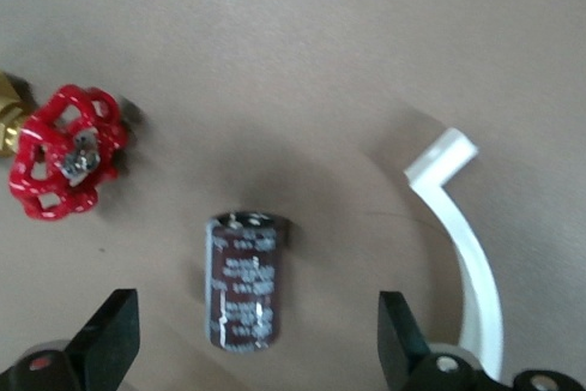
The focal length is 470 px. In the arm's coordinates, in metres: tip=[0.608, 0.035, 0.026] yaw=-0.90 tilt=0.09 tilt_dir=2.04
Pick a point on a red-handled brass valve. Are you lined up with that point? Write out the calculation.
Red-handled brass valve: pixel (62, 152)
Spot straight below the gripper: (259, 314)
Error right in the picture ≈ -0.061 m
Error up in the picture ≈ 0.061 m
Picture right, in the arm's axes = (cos(yaw), sin(yaw)) = (cos(-0.90), sin(-0.90)) = (0.622, -0.783)
Picture up, in the arm's axes = (-sin(yaw), cos(yaw)) = (0.783, 0.622)
Move = error right × picture right + error up × picture up = -0.061 × (0.622, -0.783) + 0.061 × (0.783, 0.622) = (0.010, 0.086) m
Goal = tip + move = (0.608, 0.035) + (0.010, 0.086) = (0.618, 0.121) m
Length of the move = √(0.010² + 0.086²) = 0.087 m
Lined up (within 0.02 m)? 0.087 ≥ 0.02, so no
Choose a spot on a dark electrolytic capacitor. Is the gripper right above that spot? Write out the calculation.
Dark electrolytic capacitor: pixel (246, 281)
Spot straight below the gripper: (259, 314)
Error right in the picture ≈ -0.004 m
Error up in the picture ≈ 0.012 m
Picture right, in the arm's axes = (cos(yaw), sin(yaw)) = (cos(-0.90), sin(-0.90)) = (0.622, -0.783)
Picture up, in the arm's axes = (-sin(yaw), cos(yaw)) = (0.783, 0.622)
Move = error right × picture right + error up × picture up = -0.004 × (0.622, -0.783) + 0.012 × (0.783, 0.622) = (0.007, 0.011) m
Goal = tip + move = (0.608, 0.035) + (0.007, 0.011) = (0.615, 0.046) m
Length of the move = √(0.007² + 0.011²) = 0.013 m
Lined up (within 0.02 m)? 0.013 < 0.02, so yes
